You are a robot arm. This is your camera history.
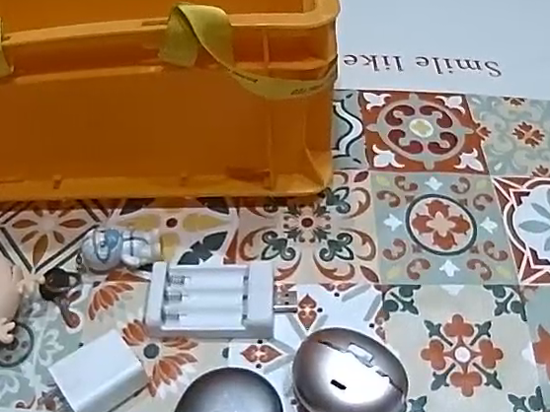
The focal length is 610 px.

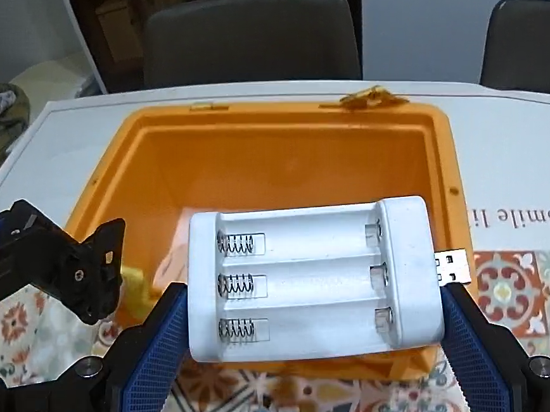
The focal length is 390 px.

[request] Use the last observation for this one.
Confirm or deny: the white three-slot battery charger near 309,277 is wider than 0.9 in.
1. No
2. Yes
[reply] 2
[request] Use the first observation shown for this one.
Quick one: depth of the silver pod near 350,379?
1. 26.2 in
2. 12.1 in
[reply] 2
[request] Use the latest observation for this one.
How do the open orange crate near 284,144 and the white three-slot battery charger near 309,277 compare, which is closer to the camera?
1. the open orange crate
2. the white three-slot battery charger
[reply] 2
